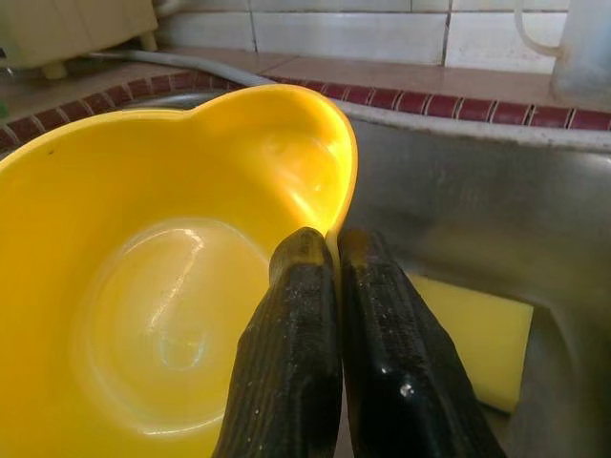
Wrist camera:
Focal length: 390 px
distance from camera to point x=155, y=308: 13.9 centimetres
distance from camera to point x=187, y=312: 13.9 centimetres
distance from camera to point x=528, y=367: 24.2 centimetres
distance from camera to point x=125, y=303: 14.0 centimetres
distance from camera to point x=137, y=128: 11.9 centimetres
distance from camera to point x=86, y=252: 13.7 centimetres
